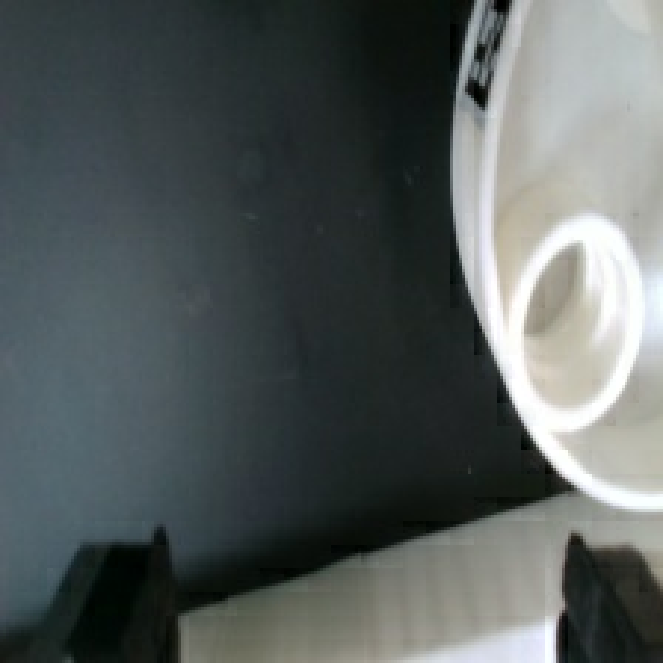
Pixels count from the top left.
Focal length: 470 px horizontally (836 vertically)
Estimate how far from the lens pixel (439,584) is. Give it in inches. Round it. 6 inches
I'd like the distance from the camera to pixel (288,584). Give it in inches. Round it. 7 inches
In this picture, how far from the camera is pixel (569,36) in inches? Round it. 5 inches
